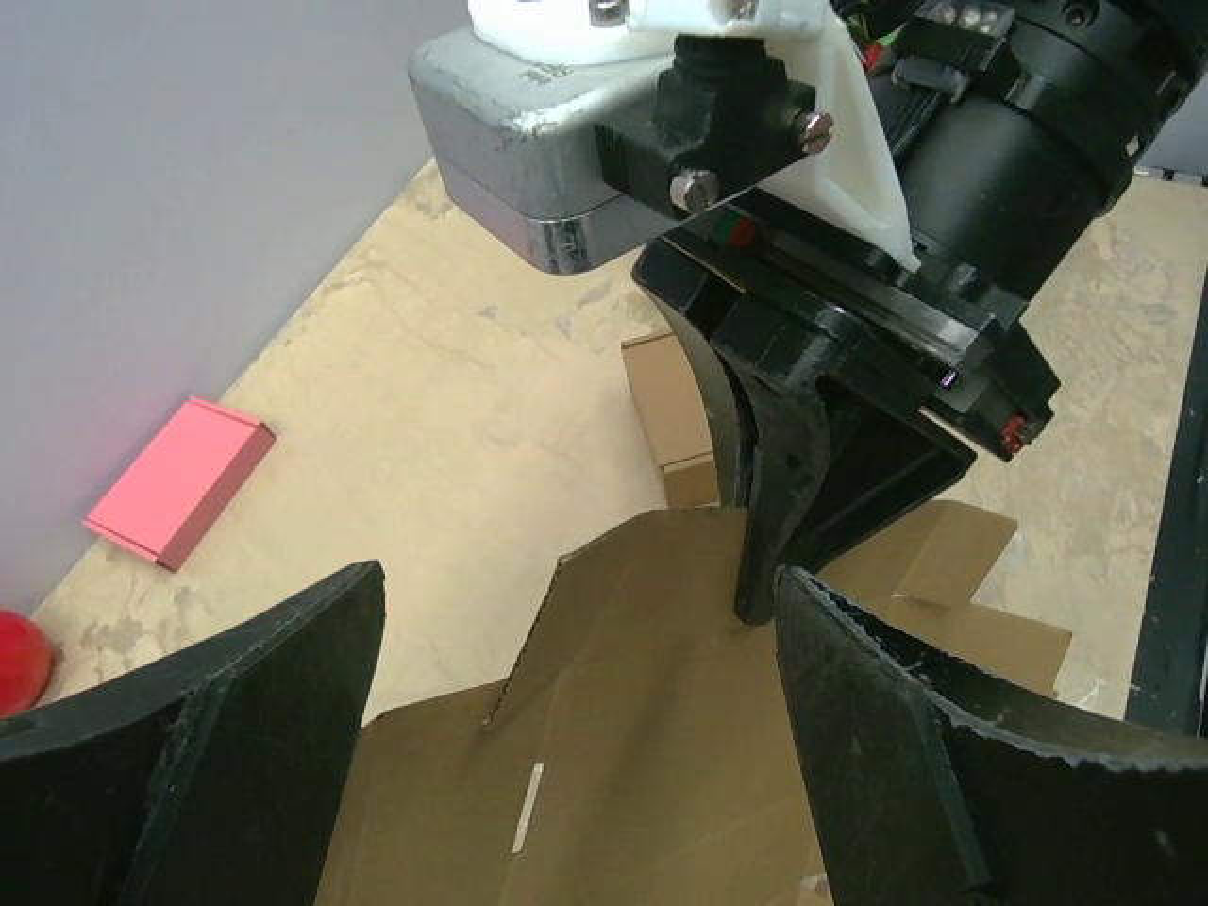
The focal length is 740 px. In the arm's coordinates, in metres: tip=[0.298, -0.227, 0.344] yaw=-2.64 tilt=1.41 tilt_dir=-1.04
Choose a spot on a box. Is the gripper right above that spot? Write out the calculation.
Box: pixel (627, 772)
Where the gripper would land: (602, 632)
Offset right in the image ≈ -0.004 m
Offset up in the image ≈ -0.022 m
Image right, in the arm's axes = (cos(yaw), sin(yaw)) = (cos(-2.64), sin(-2.64)) = (-0.877, -0.481)
Image up, in the arm's axes = (-sin(yaw), cos(yaw)) = (0.481, -0.877)
Move = offset right × image right + offset up × image up = -0.004 × (-0.877, -0.481) + (-0.022) × (0.481, -0.877) = (-0.007, 0.021) m
New position = tip + move = (0.298, -0.227) + (-0.007, 0.021) = (0.291, -0.206) m
Distance to move = √((-0.007)² + 0.021²) = 0.022 m
Lined up (within 0.02 m)? 0.022 ≥ 0.02, so no
